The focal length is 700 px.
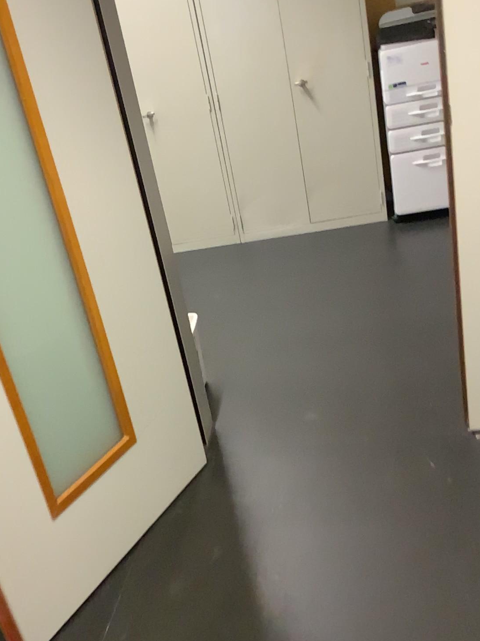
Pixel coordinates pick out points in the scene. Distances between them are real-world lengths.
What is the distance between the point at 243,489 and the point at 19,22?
5.00 feet

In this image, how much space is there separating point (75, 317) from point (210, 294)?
2.16m

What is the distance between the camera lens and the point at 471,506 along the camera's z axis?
205cm

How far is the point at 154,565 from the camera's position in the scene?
6.73ft

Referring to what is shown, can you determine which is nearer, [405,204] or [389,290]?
[389,290]

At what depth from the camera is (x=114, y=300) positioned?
204cm

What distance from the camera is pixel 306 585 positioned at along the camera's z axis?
6.15ft

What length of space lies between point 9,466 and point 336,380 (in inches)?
59.5

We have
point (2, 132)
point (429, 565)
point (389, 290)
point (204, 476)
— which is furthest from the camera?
point (389, 290)

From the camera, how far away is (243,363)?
3.19 m

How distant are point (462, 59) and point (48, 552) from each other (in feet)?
5.61

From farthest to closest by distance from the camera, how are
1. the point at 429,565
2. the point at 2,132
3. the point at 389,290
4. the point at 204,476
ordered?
the point at 389,290 > the point at 204,476 > the point at 429,565 > the point at 2,132

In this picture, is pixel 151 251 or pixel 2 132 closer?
pixel 2 132

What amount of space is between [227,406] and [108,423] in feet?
2.80

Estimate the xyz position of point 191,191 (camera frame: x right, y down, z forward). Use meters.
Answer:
(-0.34, -0.88, 4.81)

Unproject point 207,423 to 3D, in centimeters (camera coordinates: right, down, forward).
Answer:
(-13, 40, 272)

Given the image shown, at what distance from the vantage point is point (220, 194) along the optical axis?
15.7ft

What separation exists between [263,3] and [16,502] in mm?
3536

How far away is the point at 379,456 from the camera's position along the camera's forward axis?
7.71 ft

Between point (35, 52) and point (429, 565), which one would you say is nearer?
point (35, 52)

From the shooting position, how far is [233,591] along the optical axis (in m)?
1.89

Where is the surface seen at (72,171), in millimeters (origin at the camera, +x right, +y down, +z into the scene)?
(-449, -397, 1870)

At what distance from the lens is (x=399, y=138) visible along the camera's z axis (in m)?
4.40
